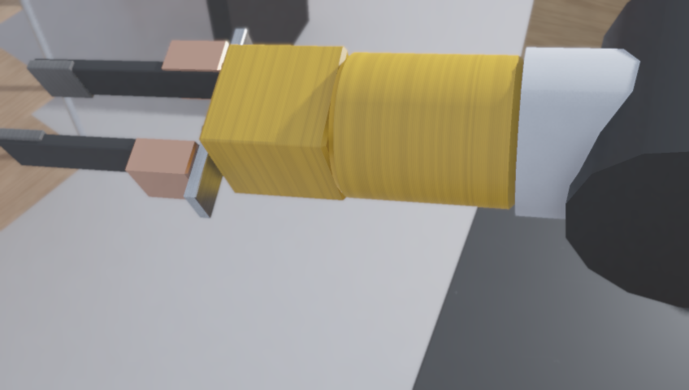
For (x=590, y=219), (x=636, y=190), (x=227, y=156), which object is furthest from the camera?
(x=227, y=156)

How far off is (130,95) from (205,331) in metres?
1.308

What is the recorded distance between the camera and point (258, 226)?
1.797 meters

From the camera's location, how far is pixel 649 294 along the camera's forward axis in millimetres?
304

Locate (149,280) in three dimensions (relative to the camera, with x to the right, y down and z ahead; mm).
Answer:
(-440, 194, 1710)

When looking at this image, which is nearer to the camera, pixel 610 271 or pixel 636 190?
pixel 636 190

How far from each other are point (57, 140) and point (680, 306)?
0.281 m

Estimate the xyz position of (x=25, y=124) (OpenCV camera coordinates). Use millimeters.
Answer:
(-841, -185, 1994)

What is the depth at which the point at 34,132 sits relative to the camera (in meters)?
0.354

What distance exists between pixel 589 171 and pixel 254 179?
0.147m

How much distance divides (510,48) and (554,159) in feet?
6.442

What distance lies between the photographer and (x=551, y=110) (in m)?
0.281

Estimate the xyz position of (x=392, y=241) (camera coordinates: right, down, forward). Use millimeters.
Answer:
(113, 109, 1765)

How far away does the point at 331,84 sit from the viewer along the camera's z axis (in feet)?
1.046

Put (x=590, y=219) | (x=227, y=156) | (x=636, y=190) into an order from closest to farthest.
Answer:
1. (x=636, y=190)
2. (x=590, y=219)
3. (x=227, y=156)

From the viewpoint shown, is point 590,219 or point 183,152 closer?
point 590,219

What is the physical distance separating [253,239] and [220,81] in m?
1.460

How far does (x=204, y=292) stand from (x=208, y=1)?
2.169 ft

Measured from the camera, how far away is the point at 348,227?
5.879 ft

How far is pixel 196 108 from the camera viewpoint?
203.4 cm

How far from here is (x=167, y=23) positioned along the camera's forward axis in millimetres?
2248

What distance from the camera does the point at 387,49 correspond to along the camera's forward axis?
7.100 ft

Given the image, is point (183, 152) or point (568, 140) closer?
point (568, 140)
